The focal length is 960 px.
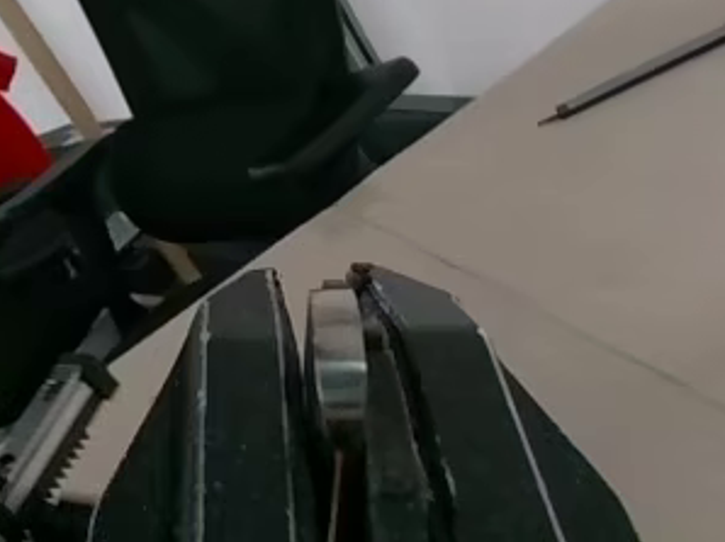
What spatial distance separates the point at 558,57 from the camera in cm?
76.2

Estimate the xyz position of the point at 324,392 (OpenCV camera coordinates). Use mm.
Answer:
(-3, 9, 75)

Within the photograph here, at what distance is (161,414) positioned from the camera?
2.97 inches

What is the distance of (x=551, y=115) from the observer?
0.691m

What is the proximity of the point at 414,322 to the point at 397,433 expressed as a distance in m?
0.014

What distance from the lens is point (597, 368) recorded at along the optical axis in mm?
460

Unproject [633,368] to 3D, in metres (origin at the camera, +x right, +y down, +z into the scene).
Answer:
(0.117, 0.042, 0.449)

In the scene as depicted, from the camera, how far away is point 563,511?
0.068 meters

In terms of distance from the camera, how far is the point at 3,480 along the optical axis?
20.3cm

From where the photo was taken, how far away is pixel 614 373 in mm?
452

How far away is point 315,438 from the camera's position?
75 mm

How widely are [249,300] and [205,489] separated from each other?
0.025 metres

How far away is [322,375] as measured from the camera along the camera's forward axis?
76 mm

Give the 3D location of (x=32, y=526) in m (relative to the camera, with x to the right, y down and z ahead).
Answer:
(-0.070, 0.055, 0.200)
